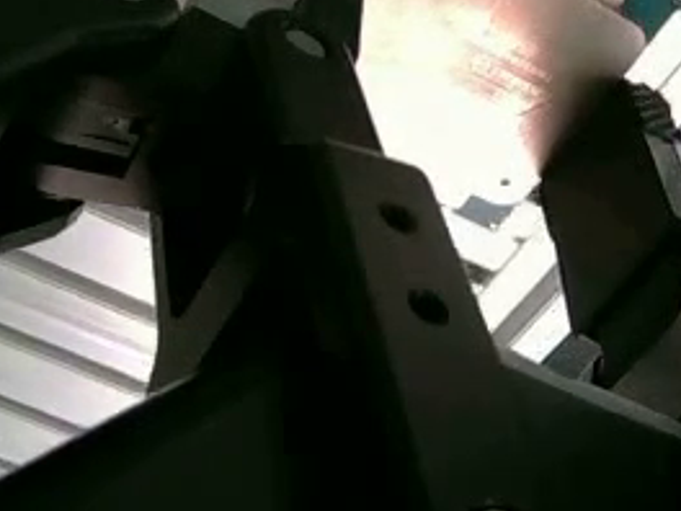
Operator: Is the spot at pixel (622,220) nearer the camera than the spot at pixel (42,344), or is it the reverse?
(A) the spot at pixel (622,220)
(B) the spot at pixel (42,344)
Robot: (A)
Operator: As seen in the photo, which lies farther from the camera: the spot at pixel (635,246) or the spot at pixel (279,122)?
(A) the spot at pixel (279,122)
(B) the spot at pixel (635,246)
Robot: (B)
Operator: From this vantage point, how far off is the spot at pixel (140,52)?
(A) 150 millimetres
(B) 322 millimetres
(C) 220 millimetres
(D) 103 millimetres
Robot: (D)
